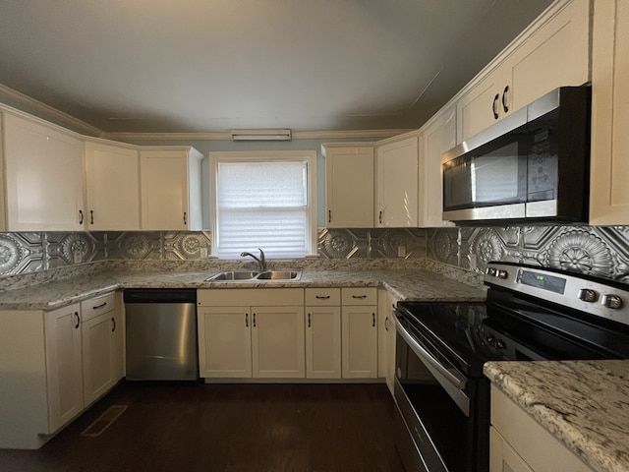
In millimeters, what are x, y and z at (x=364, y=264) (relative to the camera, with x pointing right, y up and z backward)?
(532, -300, -2979)

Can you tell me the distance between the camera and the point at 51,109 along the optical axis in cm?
244

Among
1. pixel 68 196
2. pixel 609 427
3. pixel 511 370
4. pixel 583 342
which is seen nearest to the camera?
pixel 609 427

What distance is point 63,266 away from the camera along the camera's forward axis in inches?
99.7

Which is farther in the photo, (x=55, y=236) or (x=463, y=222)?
(x=55, y=236)

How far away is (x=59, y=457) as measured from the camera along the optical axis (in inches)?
66.1

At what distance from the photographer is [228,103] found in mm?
2346

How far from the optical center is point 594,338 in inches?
40.6

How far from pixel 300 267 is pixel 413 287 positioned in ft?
4.24

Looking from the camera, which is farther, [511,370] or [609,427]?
[511,370]

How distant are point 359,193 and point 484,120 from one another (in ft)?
4.40

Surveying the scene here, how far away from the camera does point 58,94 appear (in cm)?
220

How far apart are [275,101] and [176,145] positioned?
1406 mm

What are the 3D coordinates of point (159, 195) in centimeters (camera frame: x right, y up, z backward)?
(-151, 40, -271)

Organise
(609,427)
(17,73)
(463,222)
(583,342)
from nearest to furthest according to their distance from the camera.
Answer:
(609,427) < (583,342) < (463,222) < (17,73)

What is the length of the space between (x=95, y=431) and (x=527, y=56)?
3230 millimetres

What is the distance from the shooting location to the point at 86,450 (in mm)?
1726

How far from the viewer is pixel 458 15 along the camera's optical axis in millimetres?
1409

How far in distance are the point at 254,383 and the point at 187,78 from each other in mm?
2485

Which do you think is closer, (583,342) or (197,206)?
(583,342)

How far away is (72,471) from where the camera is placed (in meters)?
1.58

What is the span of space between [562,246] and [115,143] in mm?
3414

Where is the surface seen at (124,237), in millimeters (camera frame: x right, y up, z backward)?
(-2062, -16, -3014)
